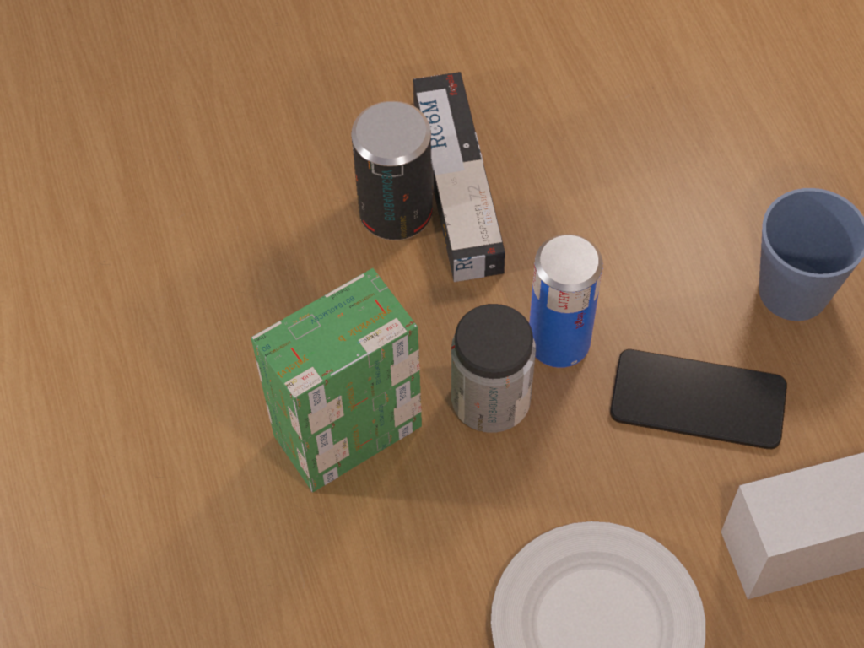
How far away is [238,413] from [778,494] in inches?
17.49

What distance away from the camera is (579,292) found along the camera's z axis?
3.927 feet

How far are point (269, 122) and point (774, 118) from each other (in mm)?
468

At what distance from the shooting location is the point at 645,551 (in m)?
1.21

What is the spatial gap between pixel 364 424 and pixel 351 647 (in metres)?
0.17

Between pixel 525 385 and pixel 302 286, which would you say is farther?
pixel 302 286

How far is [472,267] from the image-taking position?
52.58 inches

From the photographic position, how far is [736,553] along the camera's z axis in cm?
120.7

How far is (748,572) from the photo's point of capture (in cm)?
118.6

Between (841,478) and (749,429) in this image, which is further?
(749,429)

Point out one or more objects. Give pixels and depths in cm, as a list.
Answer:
- phone (699, 399): 128.3 cm
- can (564, 299): 120.5 cm

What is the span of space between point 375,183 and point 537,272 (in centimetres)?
17.7

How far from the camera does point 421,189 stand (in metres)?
1.32

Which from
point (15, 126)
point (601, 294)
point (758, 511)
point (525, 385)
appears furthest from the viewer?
point (15, 126)

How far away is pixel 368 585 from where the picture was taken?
3.989 ft

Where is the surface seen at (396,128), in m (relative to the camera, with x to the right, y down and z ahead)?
(-0.029, -0.162, 1.282)

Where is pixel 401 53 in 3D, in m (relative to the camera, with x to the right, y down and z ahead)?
(-0.029, -0.258, 1.477)

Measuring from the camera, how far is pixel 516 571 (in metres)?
1.21
